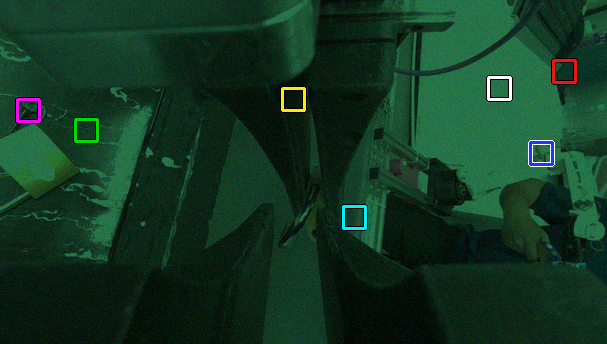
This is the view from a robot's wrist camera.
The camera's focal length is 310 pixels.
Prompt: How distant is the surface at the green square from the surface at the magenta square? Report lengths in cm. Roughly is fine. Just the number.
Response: 6

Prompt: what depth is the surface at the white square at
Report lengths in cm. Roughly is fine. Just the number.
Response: 215

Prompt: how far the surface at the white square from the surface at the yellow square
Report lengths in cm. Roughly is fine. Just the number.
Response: 256

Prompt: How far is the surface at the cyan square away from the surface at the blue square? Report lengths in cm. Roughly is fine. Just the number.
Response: 52

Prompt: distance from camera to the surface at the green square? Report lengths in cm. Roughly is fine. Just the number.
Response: 37

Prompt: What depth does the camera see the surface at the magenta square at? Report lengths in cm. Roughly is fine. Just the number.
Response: 34

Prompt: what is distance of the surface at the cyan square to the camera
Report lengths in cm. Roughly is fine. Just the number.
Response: 72

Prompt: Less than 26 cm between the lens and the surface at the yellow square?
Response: Yes

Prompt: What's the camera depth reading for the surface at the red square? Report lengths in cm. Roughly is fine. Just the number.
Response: 197

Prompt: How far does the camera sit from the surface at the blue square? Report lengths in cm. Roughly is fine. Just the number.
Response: 78

